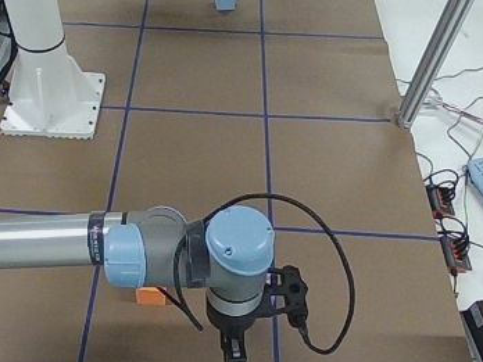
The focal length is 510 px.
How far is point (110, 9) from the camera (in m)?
1.777
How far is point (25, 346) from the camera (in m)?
1.062
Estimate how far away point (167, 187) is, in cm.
130.8
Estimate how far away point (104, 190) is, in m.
1.303
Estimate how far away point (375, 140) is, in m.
1.408
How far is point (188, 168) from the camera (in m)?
1.350
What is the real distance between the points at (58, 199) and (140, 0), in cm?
91.5
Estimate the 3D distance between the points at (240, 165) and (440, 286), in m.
0.556
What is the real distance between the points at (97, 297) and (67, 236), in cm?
44.0
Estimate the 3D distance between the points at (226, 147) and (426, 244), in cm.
55.4
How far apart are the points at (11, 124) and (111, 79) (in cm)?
33.4
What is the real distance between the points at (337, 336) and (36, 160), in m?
0.868
